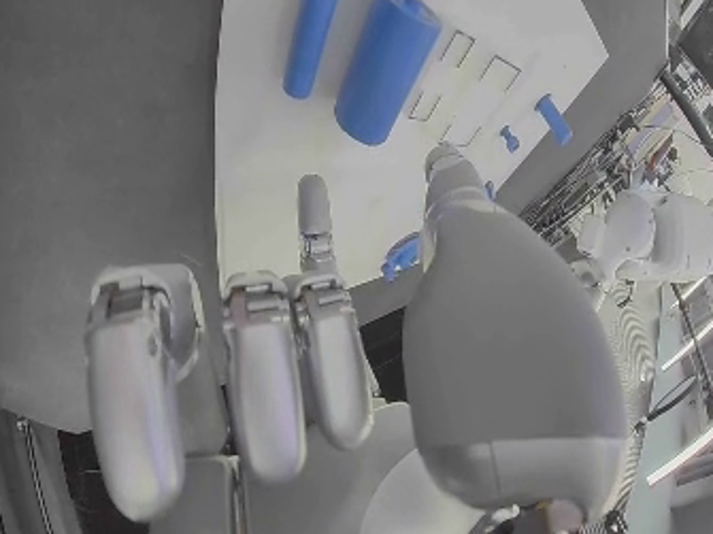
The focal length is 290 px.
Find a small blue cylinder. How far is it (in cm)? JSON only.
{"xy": [399, 37], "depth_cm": 10.7}
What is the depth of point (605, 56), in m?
0.271
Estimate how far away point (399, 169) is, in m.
0.239
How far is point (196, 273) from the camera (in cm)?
20.0
